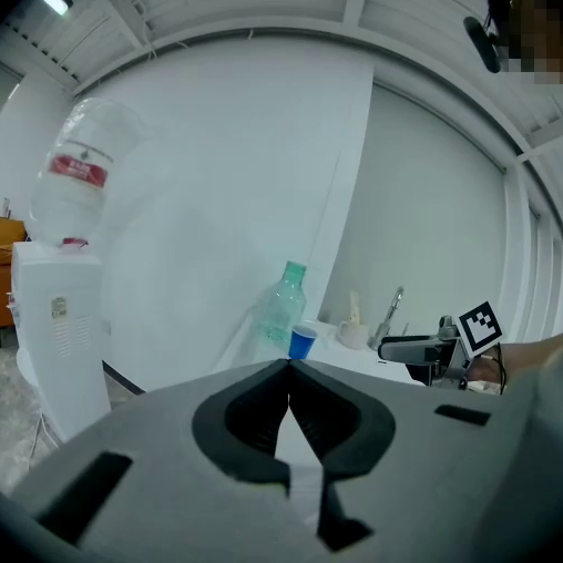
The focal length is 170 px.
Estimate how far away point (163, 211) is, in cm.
63.9
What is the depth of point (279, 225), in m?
0.63
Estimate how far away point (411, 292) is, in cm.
78.8
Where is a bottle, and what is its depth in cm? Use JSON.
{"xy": [279, 314], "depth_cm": 48.2}
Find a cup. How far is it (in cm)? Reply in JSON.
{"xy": [354, 335], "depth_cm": 54.7}
